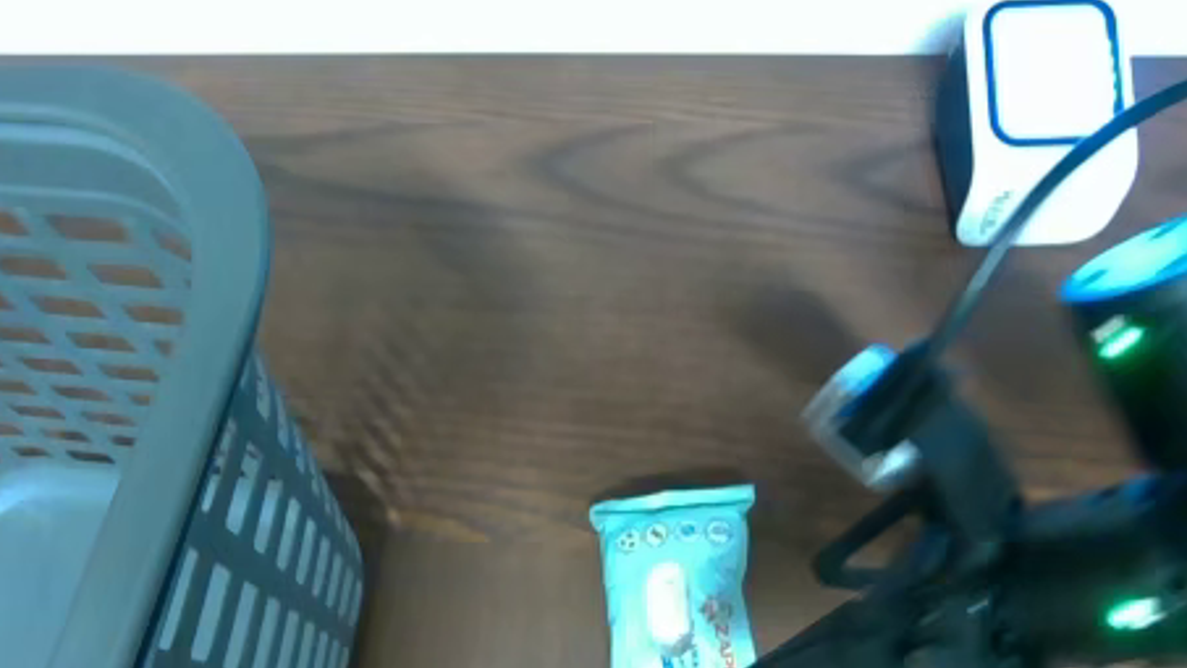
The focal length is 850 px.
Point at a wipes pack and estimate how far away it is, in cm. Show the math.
Position in the image: (669, 533)
Edge pixels: (612, 629), (748, 619)
Apparent size = √((748 − 612)² + (629 − 619)²) = 136 px
Actual size ≈ 6.5 cm
Depth = focal length × actual size ÷ apparent size = 850 × 6.5 ÷ 136 = 40.6 cm
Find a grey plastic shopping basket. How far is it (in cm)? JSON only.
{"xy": [35, 517], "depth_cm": 45.9}
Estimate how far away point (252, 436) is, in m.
0.26
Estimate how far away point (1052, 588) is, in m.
0.25
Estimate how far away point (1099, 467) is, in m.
0.45
